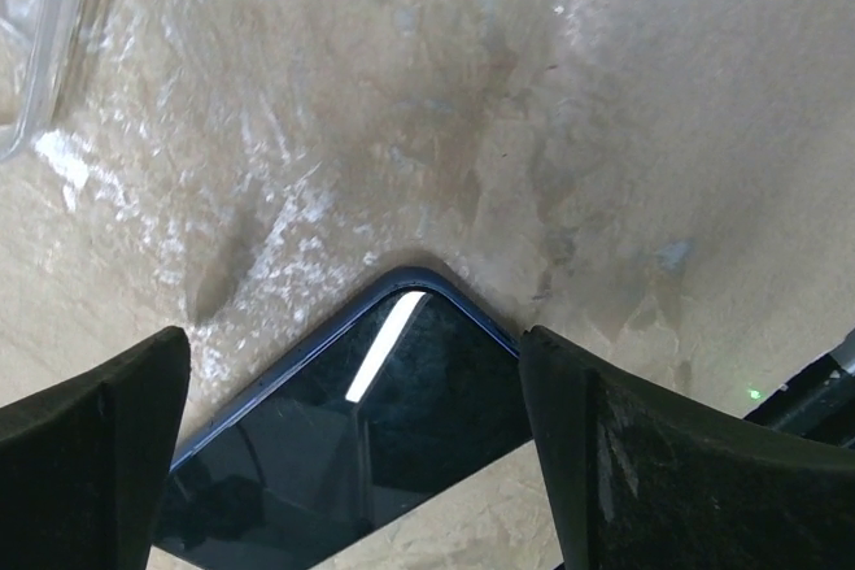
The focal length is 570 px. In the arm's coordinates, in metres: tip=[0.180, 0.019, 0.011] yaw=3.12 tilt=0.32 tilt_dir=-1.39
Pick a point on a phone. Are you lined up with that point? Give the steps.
Phone: at (345, 458)
Where the gripper would land: (355, 336)
Offset right in the picture ≈ -0.003 m
Offset up in the picture ≈ -0.048 m
Picture right, in the arm's axes = (cos(yaw), sin(yaw)) = (cos(3.12), sin(3.12)) = (-1.000, 0.022)
Picture up, in the arm's axes = (-sin(yaw), cos(yaw)) = (-0.022, -1.000)
Move = offset right × picture right + offset up × picture up = -0.003 × (-1.000, 0.022) + (-0.048) × (-0.022, -1.000) = (0.004, 0.048) m
Target = tip + move = (0.180, 0.019) + (0.004, 0.048) = (0.184, 0.067) m
Length of the move = √(0.004² + 0.048²) = 0.048 m
Lined up (within 0.02 m)? 0.048 ≥ 0.02, so no
